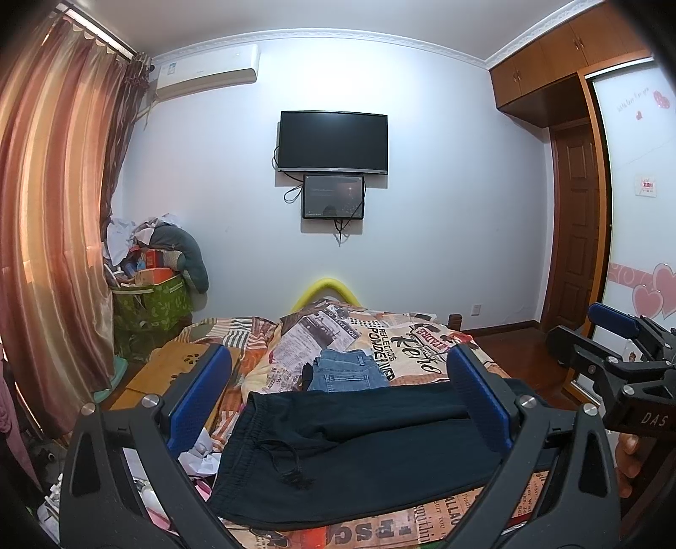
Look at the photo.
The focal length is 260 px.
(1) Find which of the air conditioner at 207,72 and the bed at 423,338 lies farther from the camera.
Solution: the air conditioner
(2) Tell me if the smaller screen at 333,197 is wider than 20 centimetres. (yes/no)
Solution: yes
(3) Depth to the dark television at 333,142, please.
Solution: 144.8 centimetres
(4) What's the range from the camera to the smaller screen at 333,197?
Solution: 153.8 centimetres
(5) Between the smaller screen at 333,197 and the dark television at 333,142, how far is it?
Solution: 35.0 centimetres
